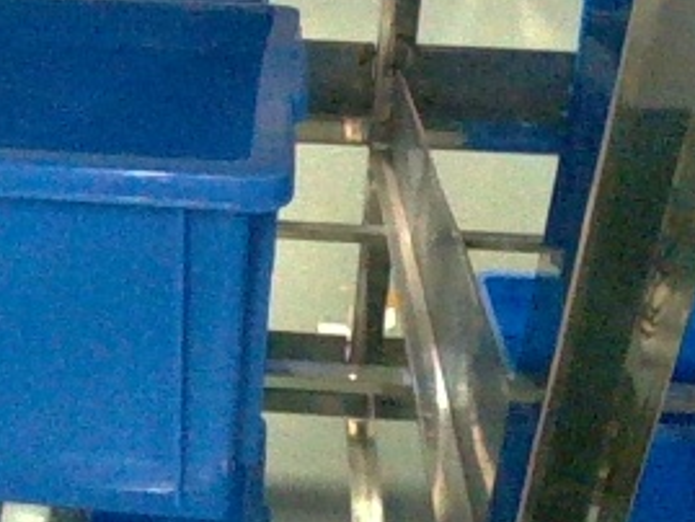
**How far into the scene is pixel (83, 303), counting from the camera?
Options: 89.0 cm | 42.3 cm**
42.3 cm

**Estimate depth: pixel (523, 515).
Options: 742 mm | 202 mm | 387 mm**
387 mm

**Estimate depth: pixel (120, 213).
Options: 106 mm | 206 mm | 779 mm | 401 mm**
401 mm

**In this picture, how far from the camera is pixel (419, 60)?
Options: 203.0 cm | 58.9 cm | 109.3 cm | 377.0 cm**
109.3 cm

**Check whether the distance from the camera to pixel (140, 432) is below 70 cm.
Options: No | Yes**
Yes

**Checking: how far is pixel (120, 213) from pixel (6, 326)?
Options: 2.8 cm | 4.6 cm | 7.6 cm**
7.6 cm

